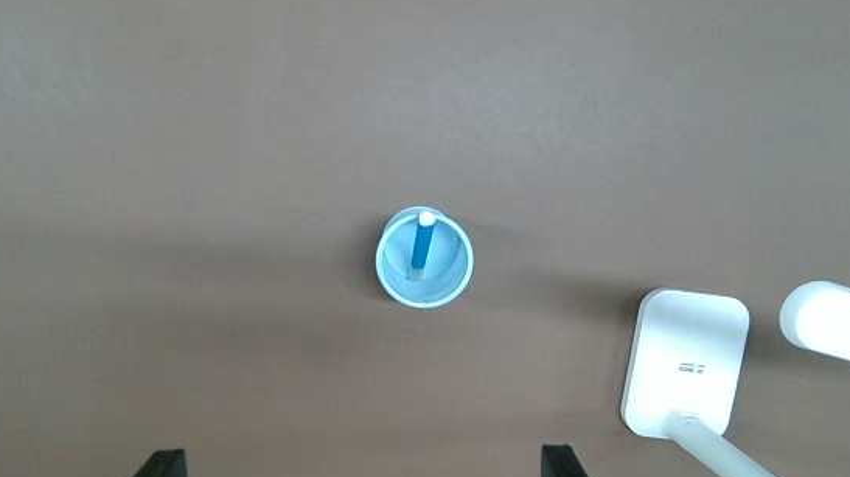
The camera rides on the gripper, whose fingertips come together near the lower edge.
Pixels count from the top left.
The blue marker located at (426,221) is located 0.40 metres from the end effector's fingertips.
